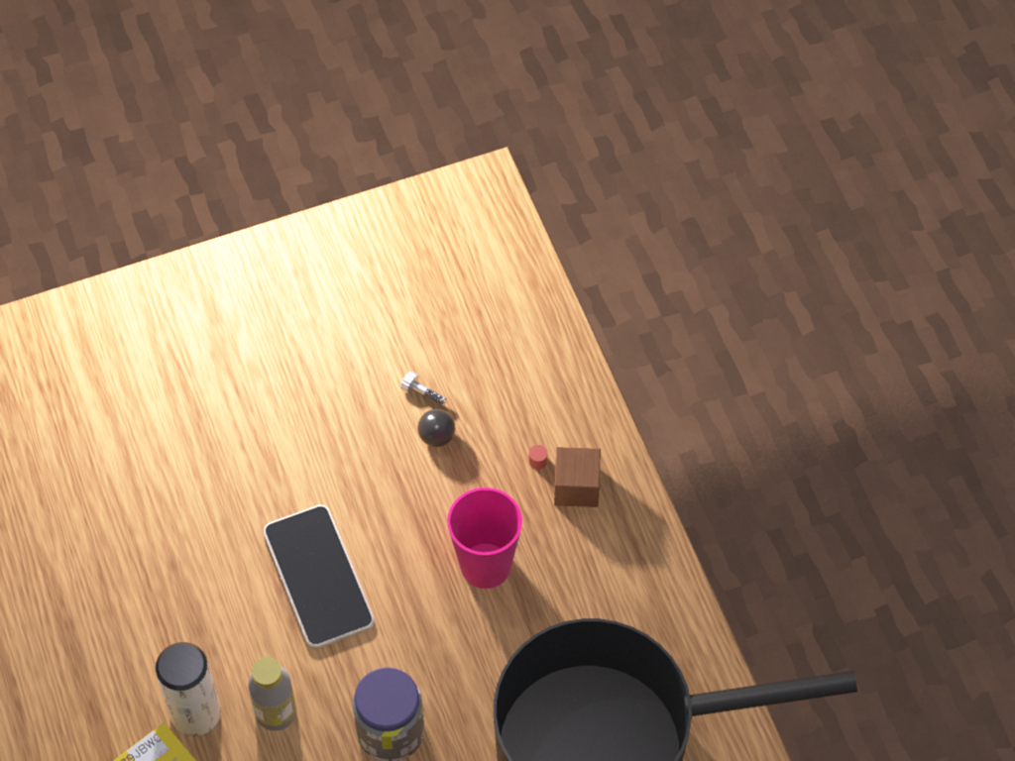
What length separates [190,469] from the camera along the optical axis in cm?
269.0

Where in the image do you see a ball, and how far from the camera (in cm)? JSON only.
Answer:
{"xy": [436, 428], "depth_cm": 267.0}

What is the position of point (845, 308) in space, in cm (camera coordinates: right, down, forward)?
(51.6, -10.9, 367.6)

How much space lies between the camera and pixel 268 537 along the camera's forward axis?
2.639 meters

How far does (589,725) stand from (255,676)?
35.8cm

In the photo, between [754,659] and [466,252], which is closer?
[466,252]

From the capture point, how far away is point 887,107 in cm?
386.1

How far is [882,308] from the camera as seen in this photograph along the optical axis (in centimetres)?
367.6

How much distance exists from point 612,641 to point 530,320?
0.446m

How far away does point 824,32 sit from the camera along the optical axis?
3936 mm

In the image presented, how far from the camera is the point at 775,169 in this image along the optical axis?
380.2 centimetres

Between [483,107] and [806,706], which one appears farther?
[483,107]

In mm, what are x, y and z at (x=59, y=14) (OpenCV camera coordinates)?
(-734, -600, 3957)

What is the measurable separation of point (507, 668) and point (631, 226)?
1.416 meters

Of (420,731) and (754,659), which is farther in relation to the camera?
(754,659)

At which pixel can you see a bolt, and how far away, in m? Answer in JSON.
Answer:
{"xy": [414, 384], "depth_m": 2.724}

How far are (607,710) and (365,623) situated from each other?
0.905 feet

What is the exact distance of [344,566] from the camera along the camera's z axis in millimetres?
2622

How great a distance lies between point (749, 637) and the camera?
340.8 cm
